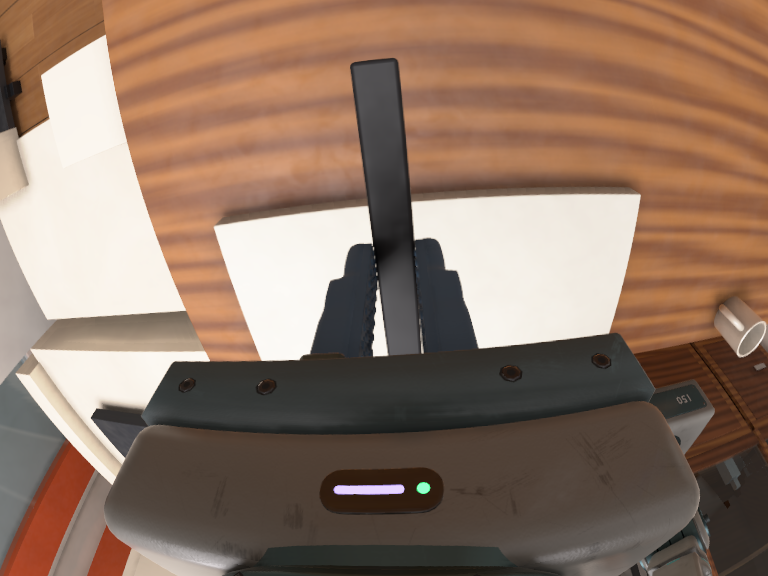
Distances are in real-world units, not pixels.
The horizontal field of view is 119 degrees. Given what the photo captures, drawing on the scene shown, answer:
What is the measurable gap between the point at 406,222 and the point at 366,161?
3.0 cm

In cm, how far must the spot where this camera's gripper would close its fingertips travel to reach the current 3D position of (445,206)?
19.0

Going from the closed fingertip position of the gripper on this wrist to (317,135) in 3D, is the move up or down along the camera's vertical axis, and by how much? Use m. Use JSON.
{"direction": "up", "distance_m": 0.132}

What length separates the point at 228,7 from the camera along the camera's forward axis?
253 mm

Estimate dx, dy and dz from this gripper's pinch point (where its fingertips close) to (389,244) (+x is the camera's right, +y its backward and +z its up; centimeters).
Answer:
(-0.3, 0.7, 0.6)

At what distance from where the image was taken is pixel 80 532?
1605 millimetres

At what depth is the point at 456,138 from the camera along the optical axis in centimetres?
32.3

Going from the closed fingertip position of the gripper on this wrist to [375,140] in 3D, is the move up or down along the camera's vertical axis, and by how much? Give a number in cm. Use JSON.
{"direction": "up", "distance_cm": 4.4}

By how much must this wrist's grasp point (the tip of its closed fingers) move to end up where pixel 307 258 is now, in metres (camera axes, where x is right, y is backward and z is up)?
(-0.082, -0.204, 0.018)

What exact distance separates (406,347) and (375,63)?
0.13m

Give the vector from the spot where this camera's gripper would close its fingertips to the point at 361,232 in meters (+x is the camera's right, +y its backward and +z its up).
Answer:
(-0.027, -0.188, 0.041)

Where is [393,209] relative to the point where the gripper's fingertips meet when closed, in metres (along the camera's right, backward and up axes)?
(-0.001, 0.015, 0.020)

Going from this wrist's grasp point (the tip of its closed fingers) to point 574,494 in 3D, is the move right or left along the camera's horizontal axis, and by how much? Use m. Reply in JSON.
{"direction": "right", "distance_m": 0.024}

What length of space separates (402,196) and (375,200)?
0.036ft

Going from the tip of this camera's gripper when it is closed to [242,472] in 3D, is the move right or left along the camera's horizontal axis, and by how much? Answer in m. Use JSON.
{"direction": "left", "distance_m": 0.029}

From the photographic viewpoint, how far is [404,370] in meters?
0.07

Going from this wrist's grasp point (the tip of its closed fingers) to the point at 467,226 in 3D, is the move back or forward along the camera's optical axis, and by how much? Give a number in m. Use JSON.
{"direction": "forward", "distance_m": 0.181}

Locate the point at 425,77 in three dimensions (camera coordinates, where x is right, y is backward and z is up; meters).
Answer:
(0.037, -0.293, 0.189)

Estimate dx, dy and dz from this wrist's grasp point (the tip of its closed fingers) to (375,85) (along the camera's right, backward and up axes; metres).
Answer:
(-0.008, 0.042, 0.062)

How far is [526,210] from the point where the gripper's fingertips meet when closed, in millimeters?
224
